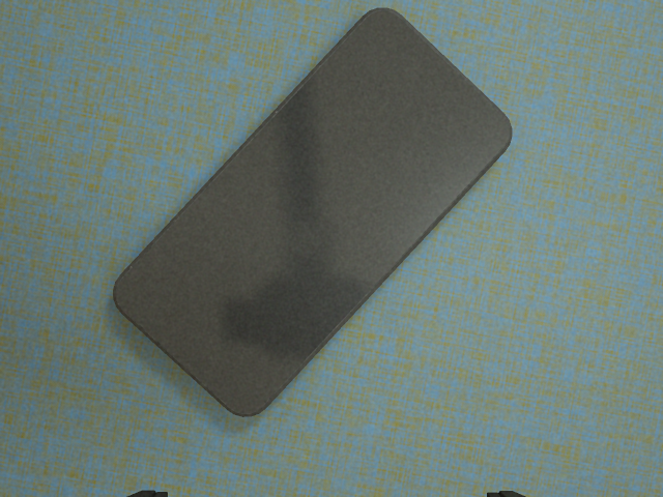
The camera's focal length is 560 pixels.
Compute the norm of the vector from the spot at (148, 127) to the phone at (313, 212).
Straight line: 0.072 m.
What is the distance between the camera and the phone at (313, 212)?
I'd say 0.210 m.
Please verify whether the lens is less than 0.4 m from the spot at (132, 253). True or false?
True.
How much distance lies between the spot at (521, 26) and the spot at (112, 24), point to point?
It's about 0.158 m.
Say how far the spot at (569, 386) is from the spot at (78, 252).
I get 0.199 m.
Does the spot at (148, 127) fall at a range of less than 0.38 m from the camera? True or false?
True.
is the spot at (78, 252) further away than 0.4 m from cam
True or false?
False.
